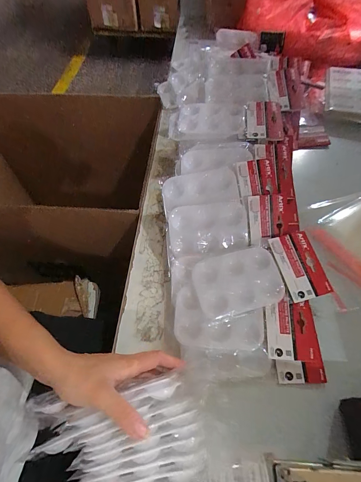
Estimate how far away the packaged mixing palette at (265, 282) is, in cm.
39.1
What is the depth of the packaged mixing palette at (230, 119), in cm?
51.6
